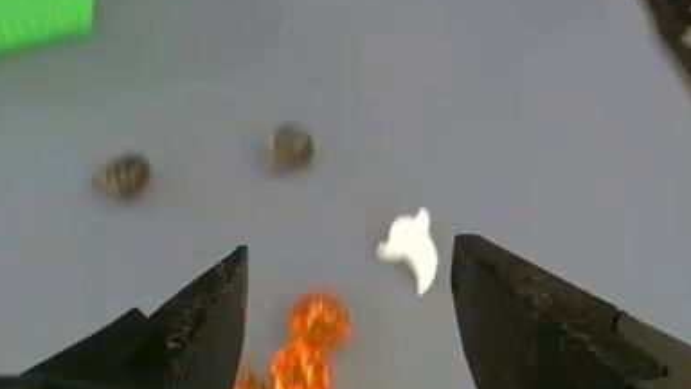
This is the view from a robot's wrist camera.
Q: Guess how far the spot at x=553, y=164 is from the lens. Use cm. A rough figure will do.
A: around 33 cm
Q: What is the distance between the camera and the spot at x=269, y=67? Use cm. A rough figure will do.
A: around 34 cm
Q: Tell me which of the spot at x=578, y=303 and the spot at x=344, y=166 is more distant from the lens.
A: the spot at x=344, y=166
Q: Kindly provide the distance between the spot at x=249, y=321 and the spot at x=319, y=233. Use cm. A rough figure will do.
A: around 6 cm
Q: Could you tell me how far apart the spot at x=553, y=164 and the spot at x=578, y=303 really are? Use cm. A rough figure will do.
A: around 26 cm
